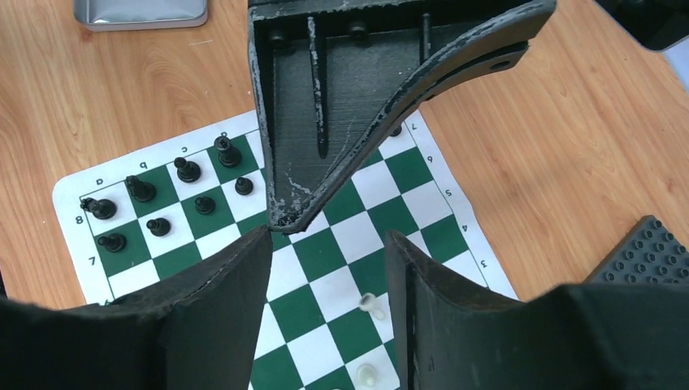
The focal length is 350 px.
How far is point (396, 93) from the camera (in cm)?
11.6
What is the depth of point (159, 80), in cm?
32.7
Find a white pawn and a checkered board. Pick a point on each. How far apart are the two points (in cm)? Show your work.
White pawn: pixel (369, 305), depth ≈ 30.4 cm
Checkered board: pixel (322, 337), depth ≈ 29.4 cm
Gap across the image ≈ 4.7 cm
Depth gap = 30.4 − 29.4 = 1.0 cm
Distance = √(gap across the image² + depth gap²) = √(4.7² + 1.0²) = 4.8 cm
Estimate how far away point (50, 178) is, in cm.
29.6
